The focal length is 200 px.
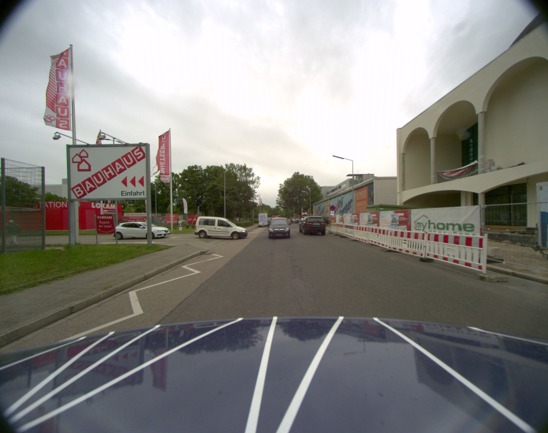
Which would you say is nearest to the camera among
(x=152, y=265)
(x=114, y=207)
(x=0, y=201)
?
(x=152, y=265)

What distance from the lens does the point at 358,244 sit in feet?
41.4

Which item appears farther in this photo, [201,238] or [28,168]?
[201,238]

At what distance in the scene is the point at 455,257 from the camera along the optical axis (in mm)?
5761

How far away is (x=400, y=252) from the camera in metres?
8.29

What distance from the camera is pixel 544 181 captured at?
1155 cm

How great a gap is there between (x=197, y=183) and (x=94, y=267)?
66.7 meters

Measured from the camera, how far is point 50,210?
2364cm

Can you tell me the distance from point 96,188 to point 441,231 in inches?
657

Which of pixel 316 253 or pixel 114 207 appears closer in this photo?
pixel 316 253

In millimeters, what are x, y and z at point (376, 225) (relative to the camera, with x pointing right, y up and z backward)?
(7445, -643, -14067)

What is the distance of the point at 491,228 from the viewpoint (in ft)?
48.0

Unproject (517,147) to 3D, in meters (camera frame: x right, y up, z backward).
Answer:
(16.19, 4.57, -12.92)

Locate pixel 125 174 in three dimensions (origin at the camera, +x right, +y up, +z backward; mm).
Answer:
(-7716, 2183, -10282)

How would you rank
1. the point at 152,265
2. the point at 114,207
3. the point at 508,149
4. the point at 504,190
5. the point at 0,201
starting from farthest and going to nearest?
the point at 114,207, the point at 504,190, the point at 508,149, the point at 0,201, the point at 152,265

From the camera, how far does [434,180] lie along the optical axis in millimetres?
17856

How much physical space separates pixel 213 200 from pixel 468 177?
46845mm

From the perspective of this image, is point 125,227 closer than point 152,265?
No

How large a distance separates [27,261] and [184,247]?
5963 millimetres

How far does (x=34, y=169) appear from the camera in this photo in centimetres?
924

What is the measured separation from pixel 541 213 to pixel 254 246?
11.4 meters

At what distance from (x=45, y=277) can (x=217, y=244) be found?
8.56 m

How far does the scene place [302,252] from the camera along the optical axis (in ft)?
30.9
